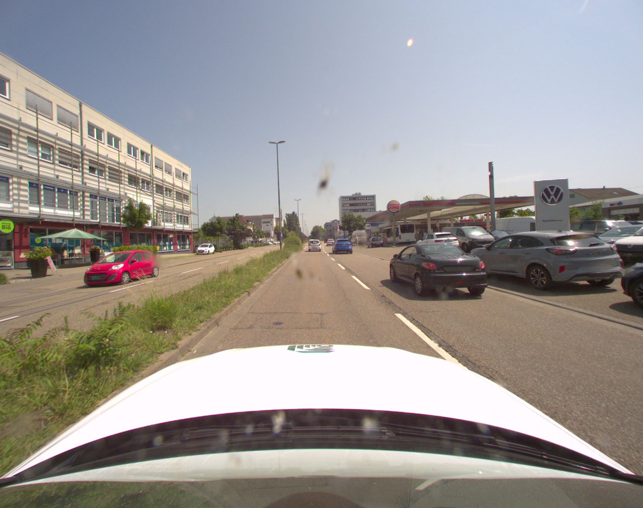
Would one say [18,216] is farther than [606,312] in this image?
Yes

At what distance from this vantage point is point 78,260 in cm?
2301

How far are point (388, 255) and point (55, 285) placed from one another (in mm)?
21690

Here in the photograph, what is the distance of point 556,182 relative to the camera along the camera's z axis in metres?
13.3

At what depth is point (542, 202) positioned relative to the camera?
1343cm

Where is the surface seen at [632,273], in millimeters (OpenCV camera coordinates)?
(6014, 359, 5832)

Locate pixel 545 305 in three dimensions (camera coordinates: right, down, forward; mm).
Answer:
(4903, 1111, 6554)

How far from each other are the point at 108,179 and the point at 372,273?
1121 inches

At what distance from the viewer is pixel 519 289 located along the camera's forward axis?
8.11 m

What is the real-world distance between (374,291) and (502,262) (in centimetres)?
431

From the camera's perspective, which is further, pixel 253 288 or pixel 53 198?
pixel 53 198

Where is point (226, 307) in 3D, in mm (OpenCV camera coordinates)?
(-2050, 1118, 5956)

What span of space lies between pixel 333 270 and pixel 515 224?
18180mm

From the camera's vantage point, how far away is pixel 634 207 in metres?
38.3

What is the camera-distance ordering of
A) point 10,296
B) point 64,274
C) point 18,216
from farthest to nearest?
point 18,216
point 64,274
point 10,296

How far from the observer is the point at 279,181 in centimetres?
2478

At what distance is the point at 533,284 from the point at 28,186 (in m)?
29.3

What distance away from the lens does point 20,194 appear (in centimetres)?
1813

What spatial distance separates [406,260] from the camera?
8.54 meters

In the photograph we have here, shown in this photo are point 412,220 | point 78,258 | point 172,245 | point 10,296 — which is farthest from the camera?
point 412,220

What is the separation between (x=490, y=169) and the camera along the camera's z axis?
25.0 m

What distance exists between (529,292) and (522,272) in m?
0.82

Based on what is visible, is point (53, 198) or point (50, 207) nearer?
point (50, 207)
